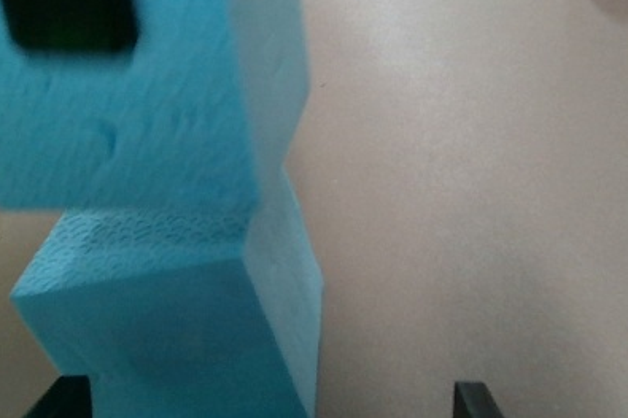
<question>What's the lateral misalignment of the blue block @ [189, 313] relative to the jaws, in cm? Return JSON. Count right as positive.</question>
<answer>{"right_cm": -2}</answer>
